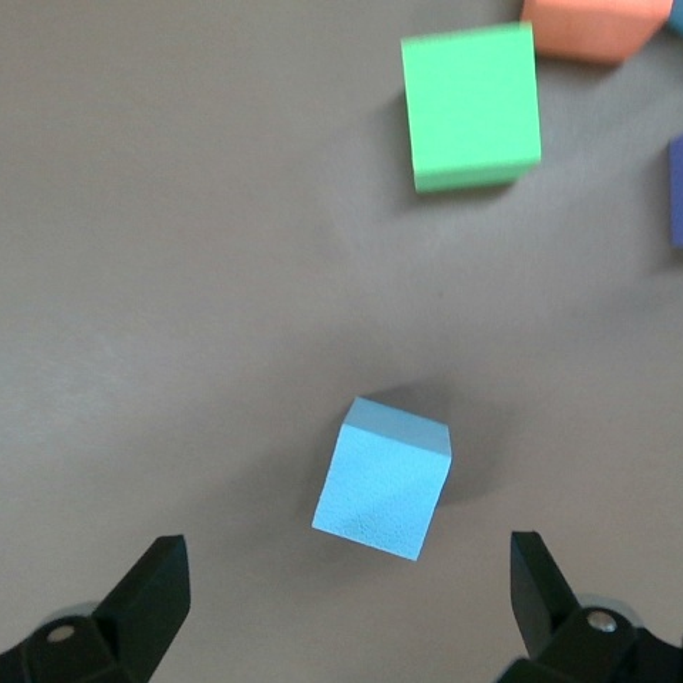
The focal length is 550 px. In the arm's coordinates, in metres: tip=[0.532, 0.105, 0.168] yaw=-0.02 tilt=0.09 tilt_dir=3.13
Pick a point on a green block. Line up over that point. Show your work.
Green block: at (470, 78)
Spot straight below the gripper: (383, 435)
Gap right in the image ≈ 0.043 m
Gap up in the image ≈ 0.171 m
Image right, in the arm's axes = (cos(yaw), sin(yaw)) = (cos(-0.02), sin(-0.02)) = (1.000, -0.020)
Image up, in the arm's axes = (-sin(yaw), cos(yaw)) = (0.020, 1.000)
Move = gap right × image right + gap up × image up = 0.043 × (1.000, -0.020) + 0.171 × (0.020, 1.000) = (0.046, 0.170) m
Goal = tip + move = (0.532, 0.105) + (0.046, 0.170) = (0.578, 0.275) m
Distance to move = √(0.046² + 0.170²) = 0.176 m
Already lined up (within 0.02 m)? 0.176 ≥ 0.02, so no
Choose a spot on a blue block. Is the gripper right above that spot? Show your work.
Blue block: at (393, 454)
Spot straight below the gripper: (383, 435)
Gap right in the image ≈ 0.005 m
Gap up in the image ≈ -0.009 m
Image right, in the arm's axes = (cos(yaw), sin(yaw)) = (cos(-0.02), sin(-0.02)) = (1.000, -0.020)
Image up, in the arm's axes = (-sin(yaw), cos(yaw)) = (0.020, 1.000)
Move = gap right × image right + gap up × image up = 0.005 × (1.000, -0.020) + (-0.009) × (0.020, 1.000) = (0.005, -0.009) m
Goal = tip + move = (0.532, 0.105) + (0.005, -0.009) = (0.537, 0.096) m
Distance to move = √(0.005² + (-0.009)²) = 0.010 m
Lined up (within 0.02 m)? 0.010 < 0.02, so yes
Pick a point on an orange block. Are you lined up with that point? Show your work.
Orange block: at (605, 32)
Spot straight below the gripper: (383, 435)
Gap right in the image ≈ 0.112 m
Gap up in the image ≈ 0.200 m
Image right, in the arm's axes = (cos(yaw), sin(yaw)) = (cos(-0.02), sin(-0.02)) = (1.000, -0.020)
Image up, in the arm's axes = (-sin(yaw), cos(yaw)) = (0.020, 1.000)
Move = gap right × image right + gap up × image up = 0.112 × (1.000, -0.020) + 0.200 × (0.020, 1.000) = (0.116, 0.198) m
Goal = tip + move = (0.532, 0.105) + (0.116, 0.198) = (0.648, 0.303) m
Distance to move = √(0.116² + 0.198²) = 0.229 m
Lined up (within 0.02 m)? 0.229 ≥ 0.02, so no
